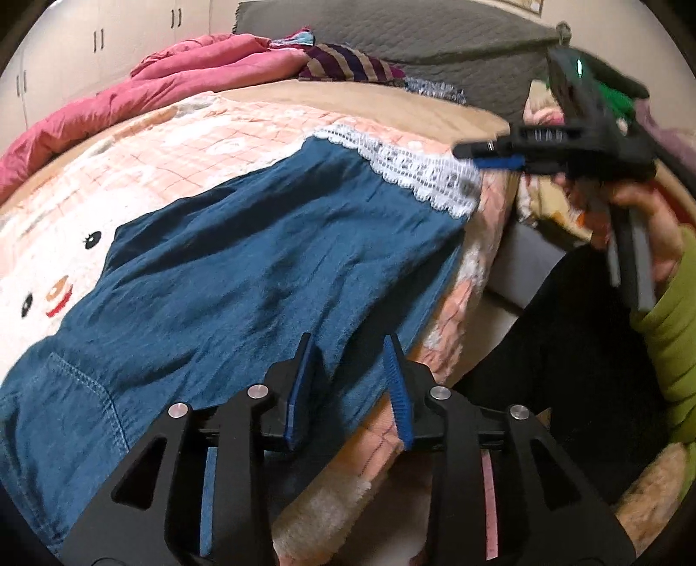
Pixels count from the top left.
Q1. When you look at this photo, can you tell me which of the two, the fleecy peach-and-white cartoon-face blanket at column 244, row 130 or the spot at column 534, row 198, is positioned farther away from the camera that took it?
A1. the spot at column 534, row 198

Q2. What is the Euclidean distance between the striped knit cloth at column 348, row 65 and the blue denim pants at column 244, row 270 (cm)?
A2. ~106.8 cm

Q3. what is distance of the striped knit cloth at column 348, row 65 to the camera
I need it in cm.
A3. ~82.0 cm

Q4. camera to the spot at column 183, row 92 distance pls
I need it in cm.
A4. ~59.8 cm

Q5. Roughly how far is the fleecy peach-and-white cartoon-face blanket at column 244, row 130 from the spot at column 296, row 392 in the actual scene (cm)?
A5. ~42.3 cm

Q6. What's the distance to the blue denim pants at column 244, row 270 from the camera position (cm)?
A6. ~16.3 cm

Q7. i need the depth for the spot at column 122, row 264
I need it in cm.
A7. ~14.6 cm

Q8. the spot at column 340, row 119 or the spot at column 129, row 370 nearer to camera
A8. the spot at column 129, row 370

